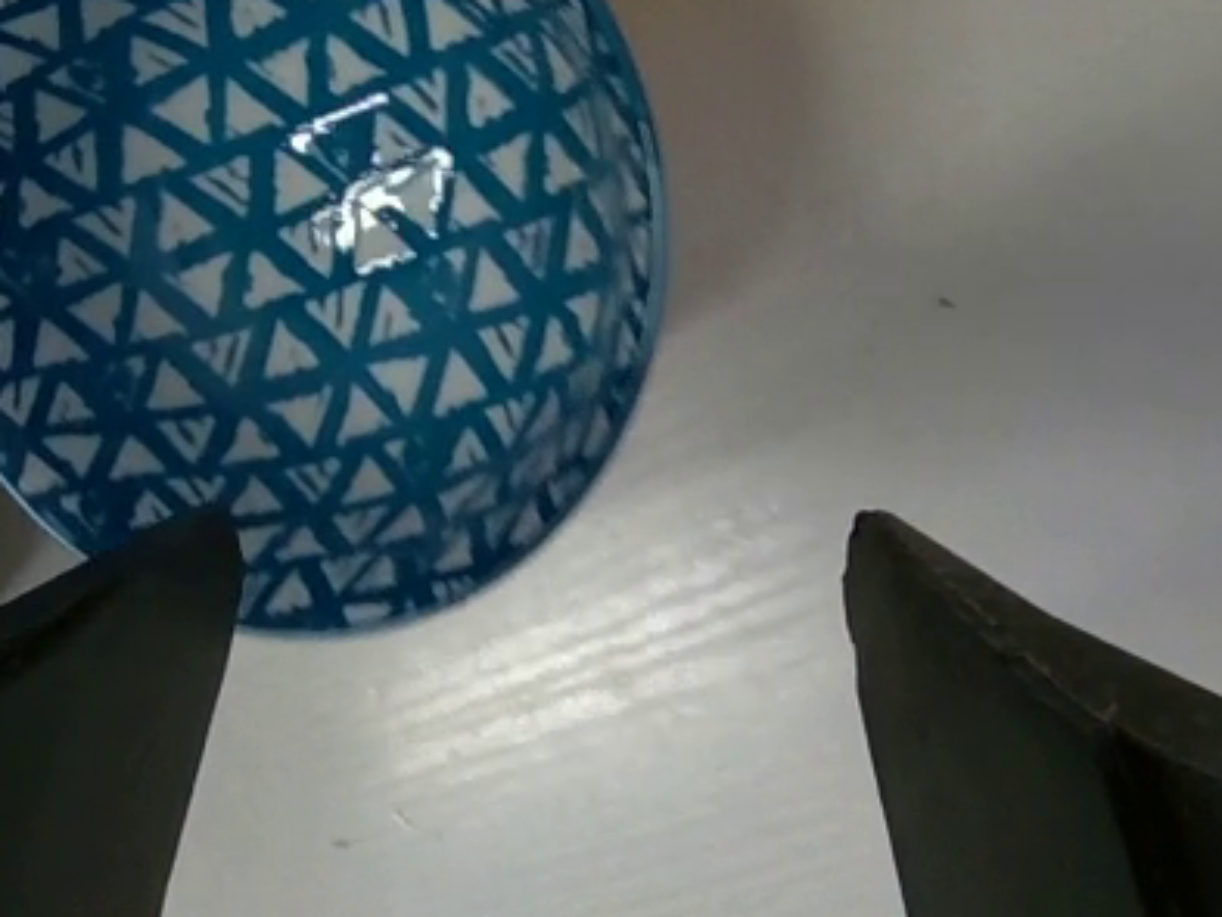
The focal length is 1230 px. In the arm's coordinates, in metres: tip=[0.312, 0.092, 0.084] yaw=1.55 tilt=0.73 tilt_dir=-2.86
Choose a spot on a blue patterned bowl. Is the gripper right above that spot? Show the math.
Blue patterned bowl: at (287, 191)
Spot straight below the gripper: (576, 500)
Error right in the picture ≈ -0.065 m
Error up in the picture ≈ 0.041 m
Picture right, in the arm's axes = (cos(yaw), sin(yaw)) = (cos(1.55), sin(1.55)) = (0.021, 1.000)
Picture up, in the arm's axes = (-sin(yaw), cos(yaw)) = (-1.000, 0.021)
Move = error right × picture right + error up × picture up = -0.065 × (0.021, 1.000) + 0.041 × (-1.000, 0.021) = (-0.042, -0.064) m
Goal = tip + move = (0.312, 0.092) + (-0.042, -0.064) = (0.270, 0.028) m
Distance to move = √((-0.042)² + (-0.064)²) = 0.077 m
Lined up (within 0.02 m)? 0.077 ≥ 0.02, so no
